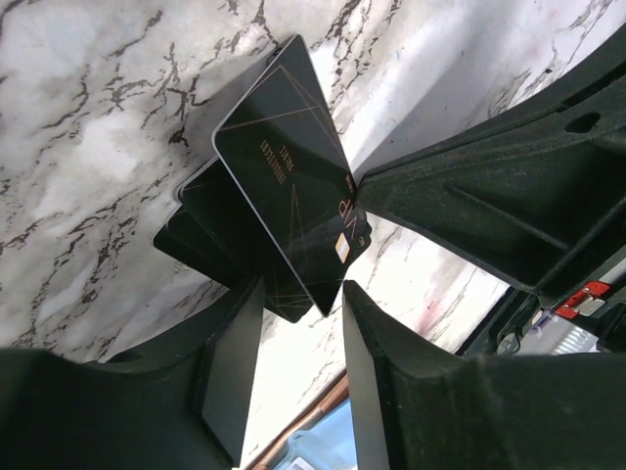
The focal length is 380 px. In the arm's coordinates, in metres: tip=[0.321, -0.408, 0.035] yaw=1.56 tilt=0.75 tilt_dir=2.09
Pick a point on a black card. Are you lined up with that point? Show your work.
Black card: pixel (277, 144)
Spot straight below the gripper: (283, 275)
Offset right in the picture ≈ -0.004 m
Offset up in the picture ≈ 0.056 m
Picture right, in the arm's axes = (cos(yaw), sin(yaw)) = (cos(1.56), sin(1.56)) = (0.011, 1.000)
Picture up, in the arm's axes = (-sin(yaw), cos(yaw)) = (-1.000, 0.011)
Move = offset right · picture right + offset up · picture up = -0.004 · (0.011, 1.000) + 0.056 · (-1.000, 0.011) = (-0.056, -0.003) m
Target = tip + move = (0.321, -0.408) + (-0.056, -0.003) = (0.265, -0.411) m
Length of the move = √((-0.056)² + (-0.003)²) = 0.056 m
Lined up (within 0.02 m)? 0.056 ≥ 0.02, so no
